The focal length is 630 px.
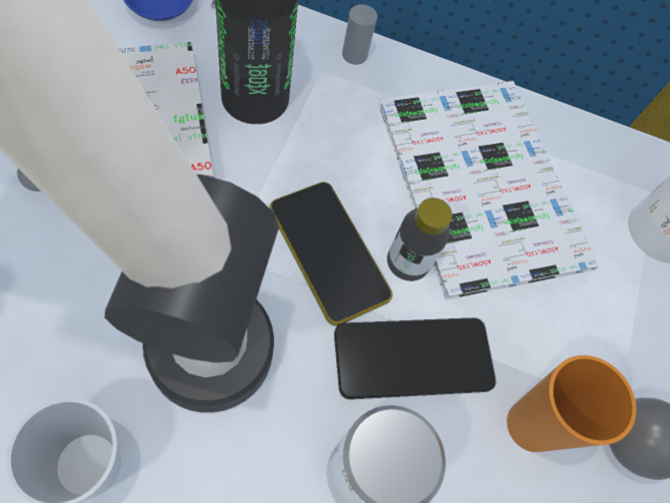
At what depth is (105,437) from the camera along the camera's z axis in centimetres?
51.7

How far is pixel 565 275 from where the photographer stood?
2.127 feet

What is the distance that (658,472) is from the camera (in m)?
0.525

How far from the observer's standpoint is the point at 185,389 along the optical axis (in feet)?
1.696

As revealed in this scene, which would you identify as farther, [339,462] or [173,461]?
[173,461]

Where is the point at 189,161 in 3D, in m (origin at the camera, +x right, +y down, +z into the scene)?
(-0.145, -0.090, 0.624)

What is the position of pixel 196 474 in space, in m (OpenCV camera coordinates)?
(-0.116, 0.187, 0.523)

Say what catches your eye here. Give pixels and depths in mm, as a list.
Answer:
- can (387,459): 441 mm
- bottle (420,240): 556 mm
- cup (578,402): 540 mm
- ball (657,441): 519 mm

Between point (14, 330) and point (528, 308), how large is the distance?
19.10 inches

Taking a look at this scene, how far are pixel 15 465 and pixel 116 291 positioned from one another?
177 millimetres

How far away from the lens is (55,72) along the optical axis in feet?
0.738

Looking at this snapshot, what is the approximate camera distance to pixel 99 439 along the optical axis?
521mm

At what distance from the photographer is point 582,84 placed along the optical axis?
1099 millimetres

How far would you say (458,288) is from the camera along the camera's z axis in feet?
2.018

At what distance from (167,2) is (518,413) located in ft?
1.949

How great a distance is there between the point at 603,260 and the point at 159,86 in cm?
50.1

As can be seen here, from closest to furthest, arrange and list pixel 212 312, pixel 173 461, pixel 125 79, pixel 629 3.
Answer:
pixel 125 79 < pixel 212 312 < pixel 173 461 < pixel 629 3
